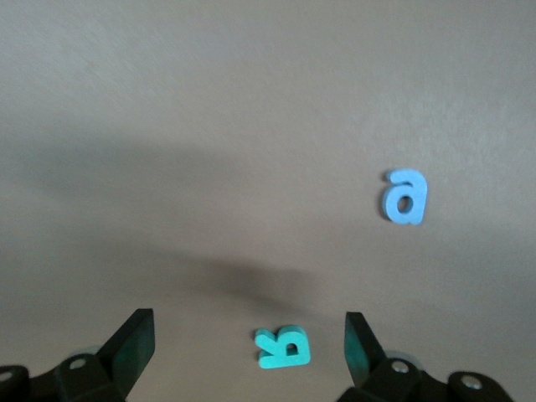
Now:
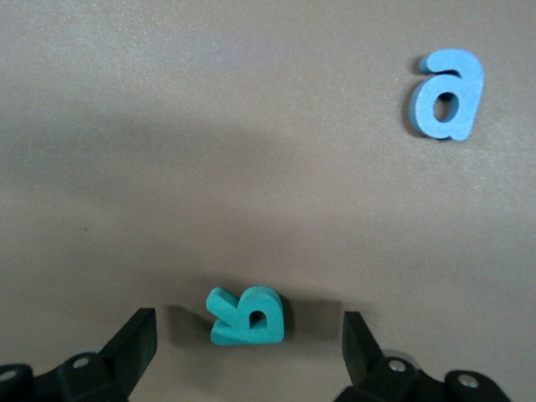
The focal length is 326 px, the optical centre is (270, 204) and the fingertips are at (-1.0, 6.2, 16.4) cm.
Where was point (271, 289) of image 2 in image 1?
[299, 327]
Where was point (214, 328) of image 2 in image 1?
[262, 357]
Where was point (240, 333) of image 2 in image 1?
[280, 359]
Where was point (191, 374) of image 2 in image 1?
[245, 391]
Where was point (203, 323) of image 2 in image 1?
[252, 354]
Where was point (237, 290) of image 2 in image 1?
[275, 329]
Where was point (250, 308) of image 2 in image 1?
[285, 341]
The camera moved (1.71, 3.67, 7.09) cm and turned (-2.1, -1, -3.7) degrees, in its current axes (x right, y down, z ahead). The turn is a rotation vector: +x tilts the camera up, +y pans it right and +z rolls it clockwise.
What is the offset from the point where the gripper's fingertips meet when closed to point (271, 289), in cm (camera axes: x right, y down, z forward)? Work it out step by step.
In image 1: (299, 327)
Lens distortion: small
Corrected for the turn = (299, 327) rotated by (2.1, 1, 3.7) degrees = (297, 315)
Disparity in x = 297 - 271 = 26 px
Pixels from centre = 297 - 270 = 27 px
Depth = (focal length * move right - pixels from centre * move ahead) / disparity = (326 * 1.71 - 27 * 7.09) / 26 = (557.46 - 191.43) / 26 = 366.03 / 26 = 14.1 cm
Right of the camera = (x - centre x) * depth / focal length = (271 - 270) * 14.1 / 326 = 0.0 cm
Down from the camera = (y - centre y) * depth / focal length = (289 - 204) * 14.1 / 326 = 3.7 cm
Offset = (right, down, depth) - fingertips = (0.0, 3.7, 14.1) - (-1.0, 6.2, 16.4) = (1.0, -2.5, -2.3) cm
Between the fingers? no
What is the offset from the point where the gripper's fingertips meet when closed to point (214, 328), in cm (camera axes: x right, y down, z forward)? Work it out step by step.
In image 1: (262, 357)
Lens distortion: small
Corrected for the turn = (262, 357) rotated by (2.1, 1, 3.7) degrees = (258, 342)
Disparity in x = 258 - 214 = 44 px
Pixels from centre = 258 - 270 = -12 px
Depth = (focal length * move right - pixels from centre * move ahead) / disparity = (326 * 1.71 - (-12) * 7.09) / 44 = (557.46 - (-85.08)) / 44 = 642.54 / 44 = 14.6 cm
Right of the camera = (x - centre x) * depth / focal length = (214 - 270) * 14.6 / 326 = -2.5 cm
Down from the camera = (y - centre y) * depth / focal length = (328 - 204) * 14.6 / 326 = 5.6 cm
Offset = (right, down, depth) - fingertips = (-2.5, 5.6, 14.6) - (-1.0, 6.2, 16.4) = (-1.5, -0.6, -1.8) cm
Between the fingers? yes
